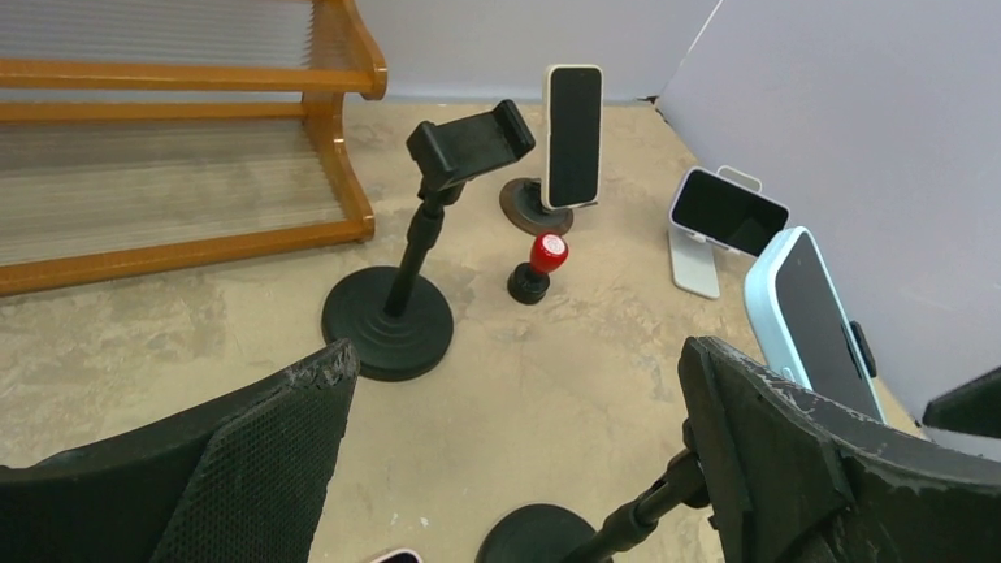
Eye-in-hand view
From this vantage point, how far off is the phone seen at (572, 87)? Round it. Answer: 23 inches
How far away does the red-topped knob seen at (549, 254) sit from the point where this was shot? Round it. Answer: 21 inches
Roughly how long would you say the phone seen at (572, 87) is? Round it. Answer: 6 inches
